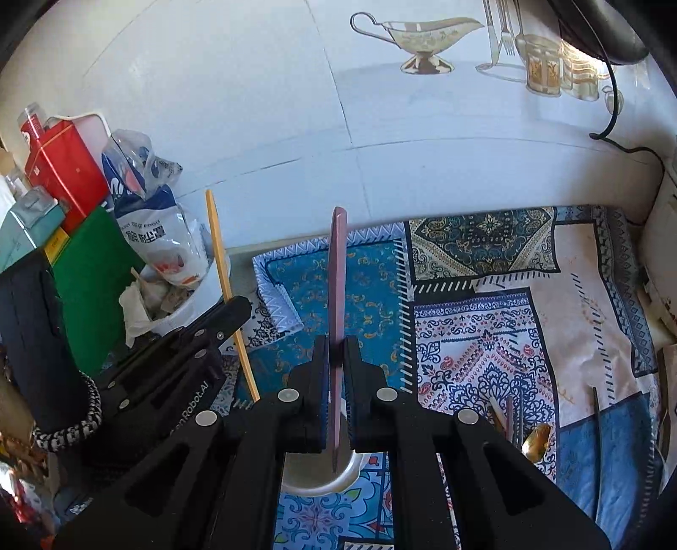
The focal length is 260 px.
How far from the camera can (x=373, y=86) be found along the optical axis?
8.52 inches

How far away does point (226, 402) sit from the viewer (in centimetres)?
31.0

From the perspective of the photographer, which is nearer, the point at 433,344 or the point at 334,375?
the point at 334,375

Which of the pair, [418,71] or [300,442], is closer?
[300,442]

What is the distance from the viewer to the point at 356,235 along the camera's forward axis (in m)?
0.36

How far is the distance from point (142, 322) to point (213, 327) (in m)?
0.24

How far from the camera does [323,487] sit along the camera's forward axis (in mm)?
147

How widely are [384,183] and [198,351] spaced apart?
0.935ft

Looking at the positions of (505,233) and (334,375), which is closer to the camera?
(334,375)

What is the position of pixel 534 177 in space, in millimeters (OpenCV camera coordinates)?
(275, -138, 253)

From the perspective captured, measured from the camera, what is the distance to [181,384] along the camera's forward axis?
0.304ft

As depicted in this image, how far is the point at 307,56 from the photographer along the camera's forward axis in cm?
19.5

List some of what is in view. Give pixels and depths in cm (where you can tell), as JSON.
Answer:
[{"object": "red tin", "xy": [64, 169]}, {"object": "flat mauve utensil", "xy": [339, 271]}, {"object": "green board", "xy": [93, 271]}, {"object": "gold spoon", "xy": [536, 440]}, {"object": "dark stick", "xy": [598, 436]}, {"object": "patterned cloth", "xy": [478, 339], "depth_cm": 27.4}]

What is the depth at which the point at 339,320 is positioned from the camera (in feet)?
0.39

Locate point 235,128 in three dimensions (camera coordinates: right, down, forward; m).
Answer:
(-0.118, -0.186, 0.268)

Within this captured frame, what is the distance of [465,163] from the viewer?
26.8 centimetres

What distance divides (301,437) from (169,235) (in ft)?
0.99

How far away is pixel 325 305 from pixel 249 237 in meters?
0.17
